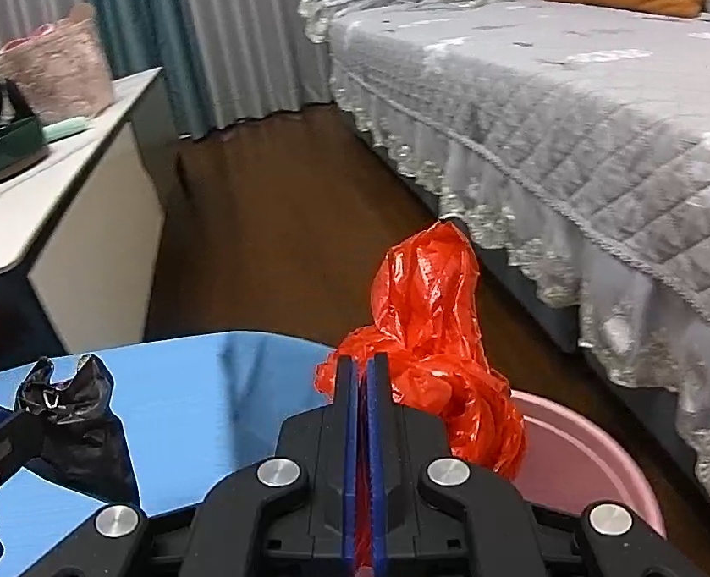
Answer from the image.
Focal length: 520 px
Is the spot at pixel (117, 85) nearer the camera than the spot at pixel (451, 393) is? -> No.
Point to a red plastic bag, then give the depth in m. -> (437, 343), 0.168 m
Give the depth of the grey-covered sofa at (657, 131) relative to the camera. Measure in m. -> 0.362
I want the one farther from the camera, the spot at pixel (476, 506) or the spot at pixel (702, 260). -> spot at pixel (702, 260)
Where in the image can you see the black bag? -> (78, 427)
